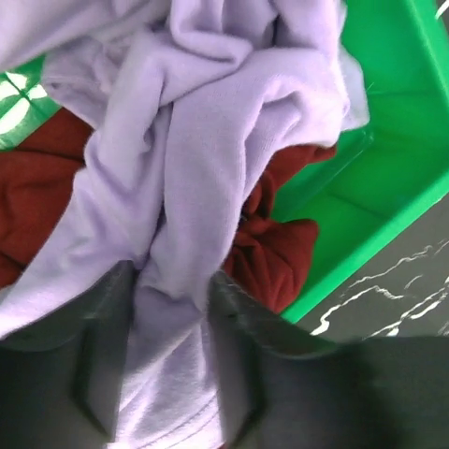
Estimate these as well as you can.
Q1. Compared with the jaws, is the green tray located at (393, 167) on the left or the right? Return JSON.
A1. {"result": "right"}

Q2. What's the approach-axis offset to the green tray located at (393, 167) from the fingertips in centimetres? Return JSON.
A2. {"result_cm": 8.2}

